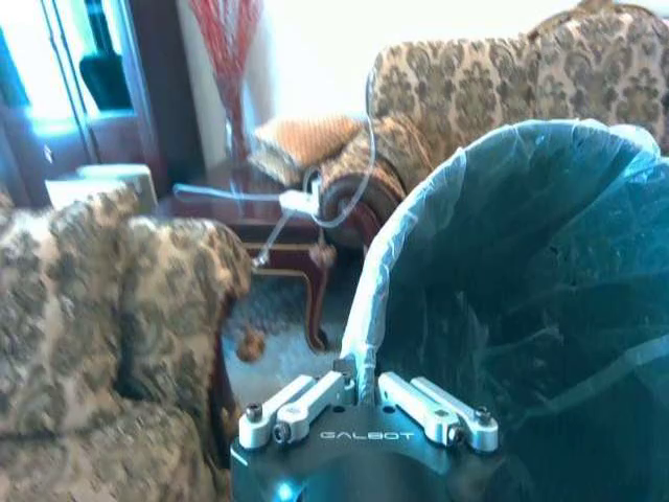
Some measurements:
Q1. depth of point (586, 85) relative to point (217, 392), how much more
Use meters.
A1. 0.612

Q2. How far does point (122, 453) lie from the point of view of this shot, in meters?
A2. 0.666

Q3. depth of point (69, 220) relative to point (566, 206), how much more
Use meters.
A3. 0.531

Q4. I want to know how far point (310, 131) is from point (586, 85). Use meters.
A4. 1.218

